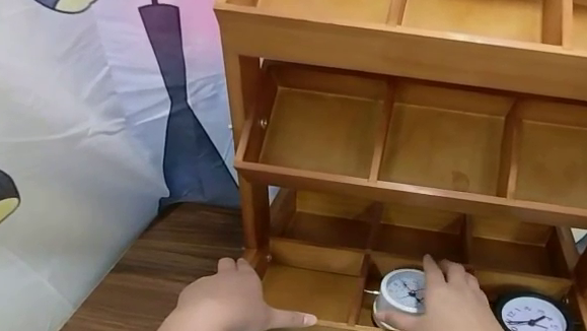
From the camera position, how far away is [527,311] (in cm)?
49.4

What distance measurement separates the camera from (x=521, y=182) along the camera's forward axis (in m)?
0.47

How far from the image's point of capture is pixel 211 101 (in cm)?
61.6

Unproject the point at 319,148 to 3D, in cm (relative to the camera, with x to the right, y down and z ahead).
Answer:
(2.8, -2.0, 52.3)

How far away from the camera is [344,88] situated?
20.61 inches

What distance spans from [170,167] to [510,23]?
464 mm

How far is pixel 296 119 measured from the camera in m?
0.53

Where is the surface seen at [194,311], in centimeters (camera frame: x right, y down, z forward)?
(-8.1, 13.2, 39.8)

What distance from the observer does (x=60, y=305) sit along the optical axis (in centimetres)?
54.9

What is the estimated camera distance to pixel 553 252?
60.5 cm

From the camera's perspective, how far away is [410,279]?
531mm

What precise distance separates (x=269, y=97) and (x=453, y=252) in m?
0.35

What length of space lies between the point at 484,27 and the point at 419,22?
5.7cm

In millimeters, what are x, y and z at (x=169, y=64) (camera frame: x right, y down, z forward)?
(-132, -121, 573)

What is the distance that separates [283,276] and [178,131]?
23.7cm

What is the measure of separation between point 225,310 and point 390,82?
11.34 inches

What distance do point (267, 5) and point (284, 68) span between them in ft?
0.29

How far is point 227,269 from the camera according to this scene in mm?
505
